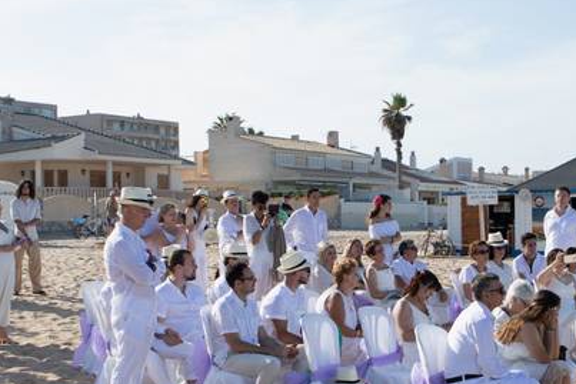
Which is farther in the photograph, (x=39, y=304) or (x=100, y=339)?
(x=39, y=304)

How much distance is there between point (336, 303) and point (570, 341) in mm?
3198

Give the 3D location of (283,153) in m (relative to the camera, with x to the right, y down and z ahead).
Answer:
(-0.17, -2.36, 55.17)

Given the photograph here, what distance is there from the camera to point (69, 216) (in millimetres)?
39969

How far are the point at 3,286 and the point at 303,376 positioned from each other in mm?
4108

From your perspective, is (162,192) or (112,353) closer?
(112,353)

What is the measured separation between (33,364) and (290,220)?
333 cm

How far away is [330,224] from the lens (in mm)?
40281

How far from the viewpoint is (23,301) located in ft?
42.8

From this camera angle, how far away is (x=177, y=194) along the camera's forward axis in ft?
149

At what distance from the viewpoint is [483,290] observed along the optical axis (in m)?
5.41

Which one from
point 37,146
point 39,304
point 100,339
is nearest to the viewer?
point 100,339

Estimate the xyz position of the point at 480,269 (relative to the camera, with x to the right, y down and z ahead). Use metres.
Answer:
(1.88, 0.75, 8.33)

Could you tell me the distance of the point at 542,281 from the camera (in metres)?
8.20

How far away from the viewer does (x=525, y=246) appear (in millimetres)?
8947

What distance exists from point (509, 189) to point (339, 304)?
19.6m

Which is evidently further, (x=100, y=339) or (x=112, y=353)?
(x=100, y=339)

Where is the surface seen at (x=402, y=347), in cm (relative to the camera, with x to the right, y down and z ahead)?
(86, 118, 649)

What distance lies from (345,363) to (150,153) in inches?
1618

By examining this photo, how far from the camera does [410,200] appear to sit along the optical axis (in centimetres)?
4943

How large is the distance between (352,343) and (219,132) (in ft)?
172

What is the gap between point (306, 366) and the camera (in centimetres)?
643

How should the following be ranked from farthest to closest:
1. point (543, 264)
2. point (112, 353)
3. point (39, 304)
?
1. point (39, 304)
2. point (543, 264)
3. point (112, 353)
